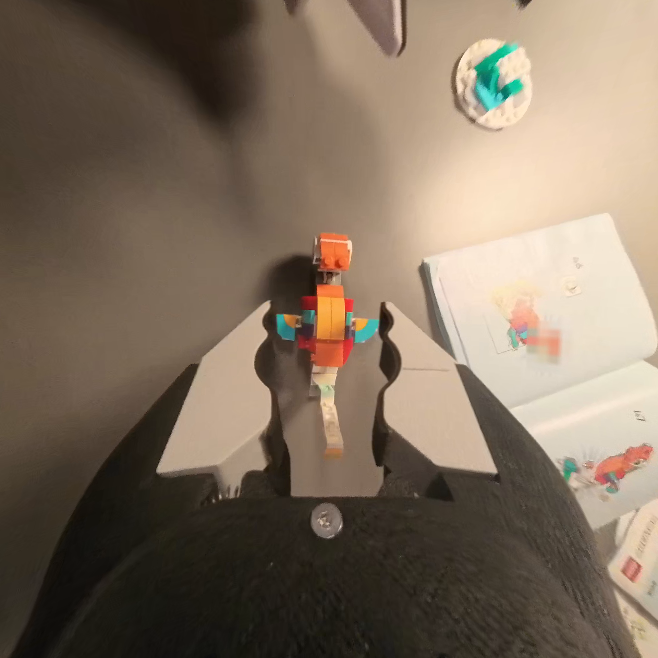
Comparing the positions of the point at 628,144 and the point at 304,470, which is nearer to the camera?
the point at 304,470

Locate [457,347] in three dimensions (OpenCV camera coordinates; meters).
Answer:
(0.091, 0.013, 0.196)

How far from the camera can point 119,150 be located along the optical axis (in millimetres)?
168

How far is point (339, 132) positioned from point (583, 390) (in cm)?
26.7

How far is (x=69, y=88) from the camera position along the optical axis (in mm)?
163

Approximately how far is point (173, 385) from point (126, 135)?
17.6 centimetres

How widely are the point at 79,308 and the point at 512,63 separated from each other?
0.332m

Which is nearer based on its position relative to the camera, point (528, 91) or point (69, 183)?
point (69, 183)

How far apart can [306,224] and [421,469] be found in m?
0.165

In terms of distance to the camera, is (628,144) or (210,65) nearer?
(210,65)

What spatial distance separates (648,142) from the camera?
0.784 feet

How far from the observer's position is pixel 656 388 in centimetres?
21.4

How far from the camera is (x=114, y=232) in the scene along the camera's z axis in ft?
0.548

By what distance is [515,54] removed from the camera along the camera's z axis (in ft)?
0.649

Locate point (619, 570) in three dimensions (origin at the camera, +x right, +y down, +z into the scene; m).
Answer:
(0.234, 0.195, 0.222)

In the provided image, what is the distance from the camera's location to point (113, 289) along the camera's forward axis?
16.7cm

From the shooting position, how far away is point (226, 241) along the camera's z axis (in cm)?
17.8
